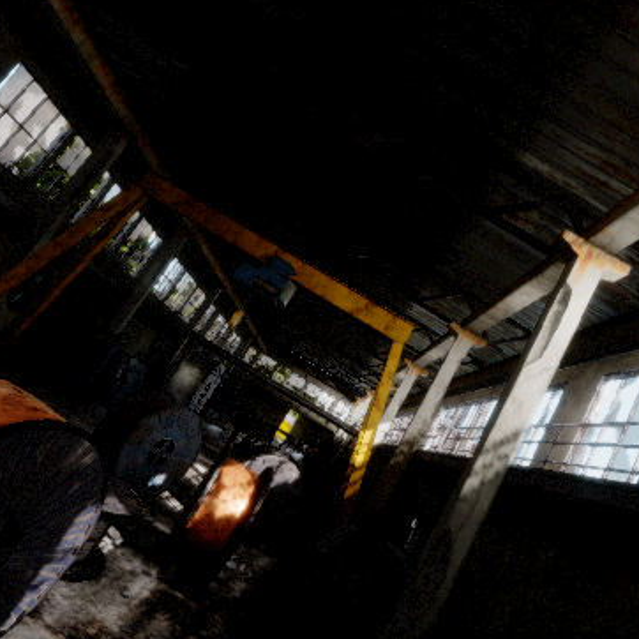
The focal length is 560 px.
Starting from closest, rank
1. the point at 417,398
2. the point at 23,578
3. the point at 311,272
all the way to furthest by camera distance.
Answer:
the point at 23,578
the point at 311,272
the point at 417,398

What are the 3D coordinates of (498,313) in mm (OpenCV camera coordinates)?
(4625, -188, 14012)

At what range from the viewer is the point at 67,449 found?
4621 mm

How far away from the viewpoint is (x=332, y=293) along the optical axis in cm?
1690

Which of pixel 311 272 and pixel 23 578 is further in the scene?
pixel 311 272

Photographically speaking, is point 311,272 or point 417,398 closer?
point 311,272

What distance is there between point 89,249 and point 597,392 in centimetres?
1479

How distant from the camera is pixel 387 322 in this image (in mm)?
16746

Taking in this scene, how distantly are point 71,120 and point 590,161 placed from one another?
1747 centimetres

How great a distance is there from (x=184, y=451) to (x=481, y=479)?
6843 millimetres

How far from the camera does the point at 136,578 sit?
8540 millimetres

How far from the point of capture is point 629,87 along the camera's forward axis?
7.85m

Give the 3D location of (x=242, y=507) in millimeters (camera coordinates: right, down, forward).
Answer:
(-1167, 2984, 9445)

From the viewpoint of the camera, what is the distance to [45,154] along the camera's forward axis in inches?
799

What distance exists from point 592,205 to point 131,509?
32.1ft

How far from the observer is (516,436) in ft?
27.2

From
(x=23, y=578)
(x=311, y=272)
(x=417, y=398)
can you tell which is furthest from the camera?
(x=417, y=398)

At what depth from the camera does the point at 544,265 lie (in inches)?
426

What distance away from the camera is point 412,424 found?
1619 cm

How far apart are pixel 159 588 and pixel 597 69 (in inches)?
393

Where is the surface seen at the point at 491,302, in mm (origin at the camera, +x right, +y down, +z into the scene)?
(4544, -468, 14326)

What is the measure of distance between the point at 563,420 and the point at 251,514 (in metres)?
8.72
